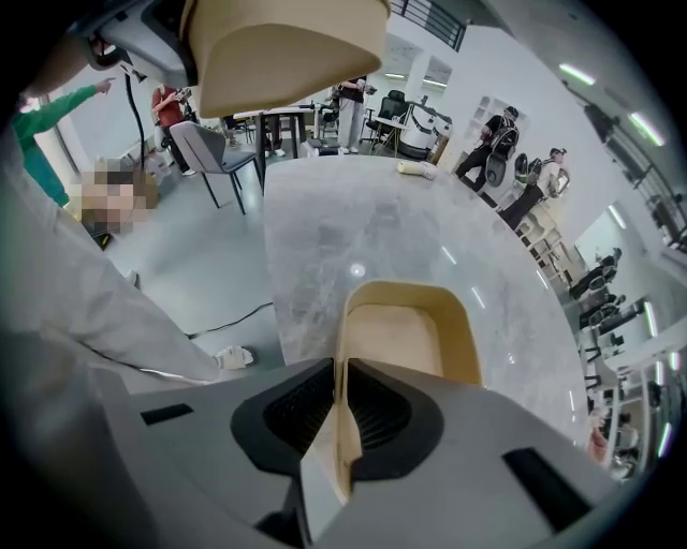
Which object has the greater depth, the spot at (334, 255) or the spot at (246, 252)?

the spot at (246, 252)

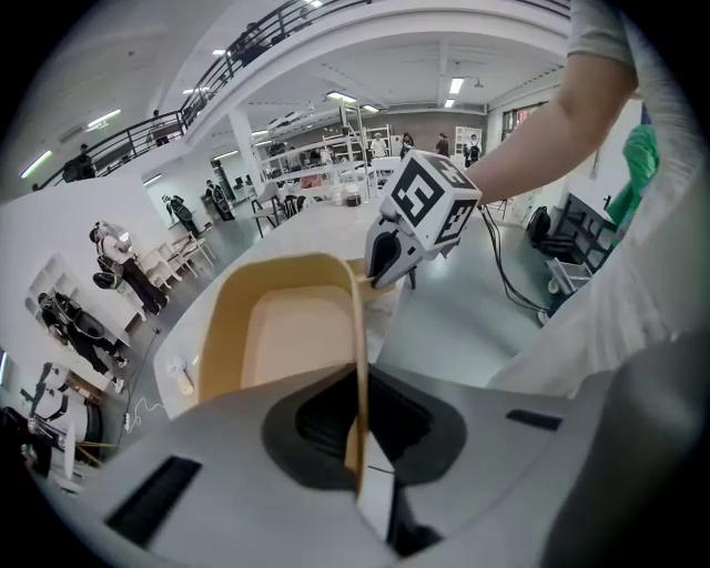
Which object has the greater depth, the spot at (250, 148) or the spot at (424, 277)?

the spot at (250, 148)

